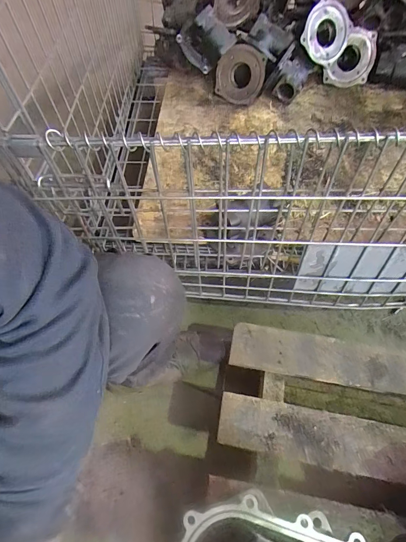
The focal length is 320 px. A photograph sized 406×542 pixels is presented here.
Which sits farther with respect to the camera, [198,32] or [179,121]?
[179,121]

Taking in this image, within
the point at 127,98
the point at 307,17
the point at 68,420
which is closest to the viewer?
the point at 68,420

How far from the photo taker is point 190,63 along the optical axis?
3.526 feet

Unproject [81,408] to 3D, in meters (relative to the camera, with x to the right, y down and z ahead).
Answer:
(-0.107, 0.121, 0.281)

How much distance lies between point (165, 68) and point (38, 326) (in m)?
1.226

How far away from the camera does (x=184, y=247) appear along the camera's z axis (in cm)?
78.5

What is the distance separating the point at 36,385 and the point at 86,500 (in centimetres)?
53.8

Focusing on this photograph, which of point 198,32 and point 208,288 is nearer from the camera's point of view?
point 208,288

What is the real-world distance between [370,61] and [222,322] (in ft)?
2.979

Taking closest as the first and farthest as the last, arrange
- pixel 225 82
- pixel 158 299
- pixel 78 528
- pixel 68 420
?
pixel 68 420, pixel 158 299, pixel 78 528, pixel 225 82

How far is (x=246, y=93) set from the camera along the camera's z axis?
3.340ft

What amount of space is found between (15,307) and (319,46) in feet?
3.554

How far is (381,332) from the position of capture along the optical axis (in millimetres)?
784

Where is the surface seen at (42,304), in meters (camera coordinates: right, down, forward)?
(-0.118, 0.024, 0.236)

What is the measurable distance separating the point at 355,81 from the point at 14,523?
127.6 cm

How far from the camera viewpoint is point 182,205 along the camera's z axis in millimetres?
809

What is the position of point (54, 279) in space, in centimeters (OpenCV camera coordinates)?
(-11.4, 0.7, 24.6)

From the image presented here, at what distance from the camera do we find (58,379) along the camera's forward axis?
262 mm

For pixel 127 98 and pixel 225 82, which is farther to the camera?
pixel 127 98

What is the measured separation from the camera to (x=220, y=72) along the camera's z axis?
3.292 feet

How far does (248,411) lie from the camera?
23.18 inches

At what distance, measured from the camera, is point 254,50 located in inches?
36.44

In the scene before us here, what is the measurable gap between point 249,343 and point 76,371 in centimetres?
43.9
